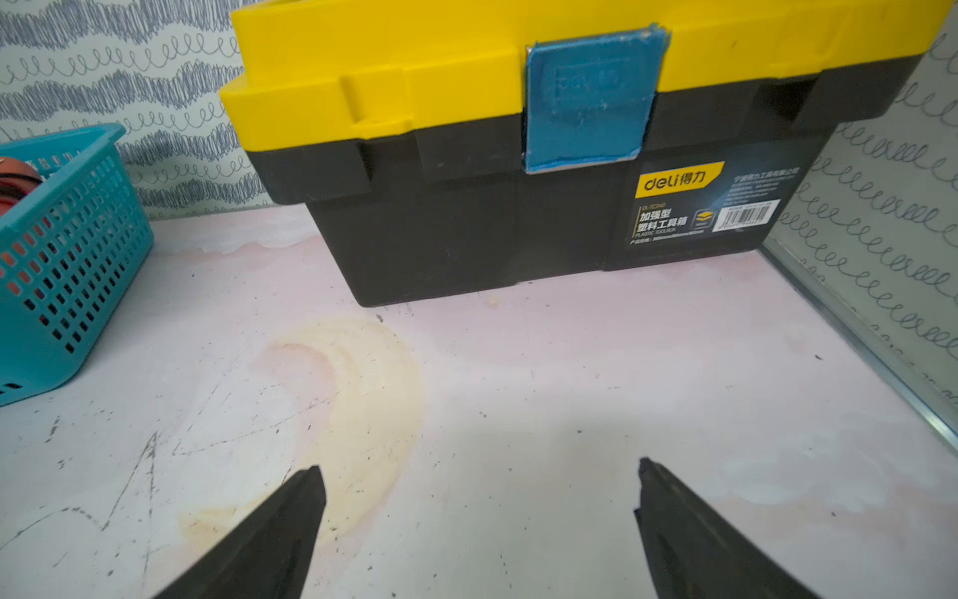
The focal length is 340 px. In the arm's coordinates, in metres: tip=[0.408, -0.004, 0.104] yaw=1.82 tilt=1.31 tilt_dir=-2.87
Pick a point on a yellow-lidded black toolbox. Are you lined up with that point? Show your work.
Yellow-lidded black toolbox: pixel (519, 155)
Going straight down, the gripper lands at: (492, 565)
Offset right in the picture ~ 0.026 m
Offset up in the picture ~ 0.143 m
Picture right, in the arm's axes = (cos(yaw), sin(yaw)) = (cos(1.82), sin(1.82)) = (-0.247, 0.969)
Picture up, in the arm's axes = (-sin(yaw), cos(yaw)) = (-0.969, -0.247)
Move = offset right * picture right + offset up * picture up = 0.026 * (-0.247, 0.969) + 0.143 * (-0.969, -0.247) = (-0.145, -0.010) m
Goal = tip + move = (0.408, -0.004) + (-0.145, -0.010) = (0.263, -0.014) m
Length of the move = sqrt((-0.145)**2 + (-0.010)**2) = 0.145 m
Lined up (within 0.02 m)? 0.145 >= 0.02, so no
